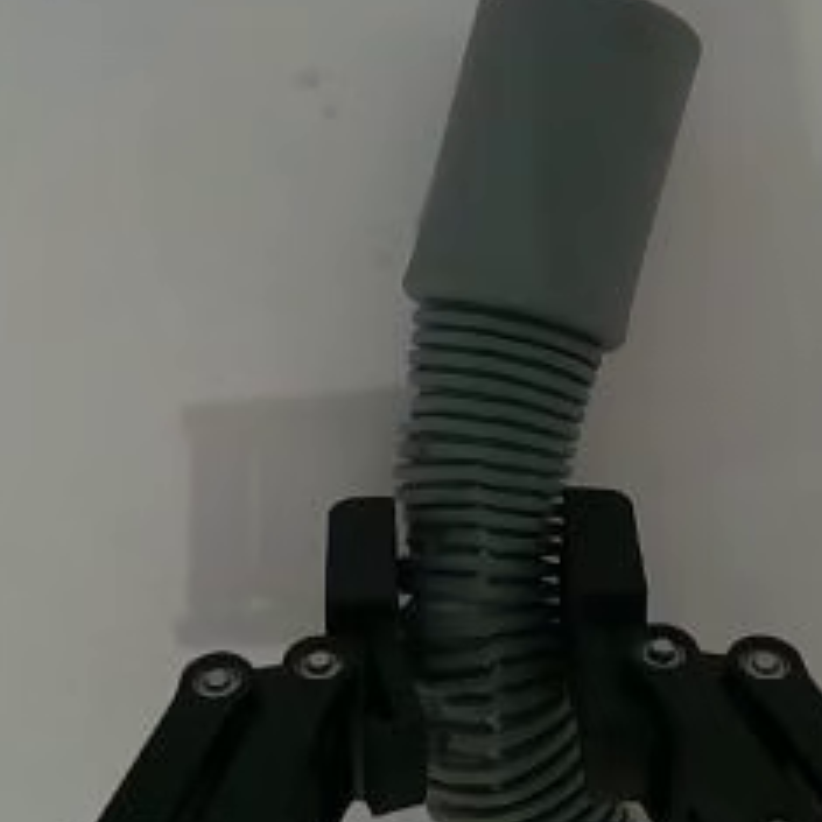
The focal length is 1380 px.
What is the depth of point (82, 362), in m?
0.165
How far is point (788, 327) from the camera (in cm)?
16.0
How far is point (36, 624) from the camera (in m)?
0.168
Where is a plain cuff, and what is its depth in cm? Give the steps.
Position in the image: (557, 138)
Opposite edges: (444, 125), (664, 183)
Size in pixels = √((664 - 444)² + (183 - 125)²) = 228 px
True size ≈ 2.7 cm
Depth = focal length · true size / size in pixels = 1380 · 2.7 / 228 = 16.3 cm
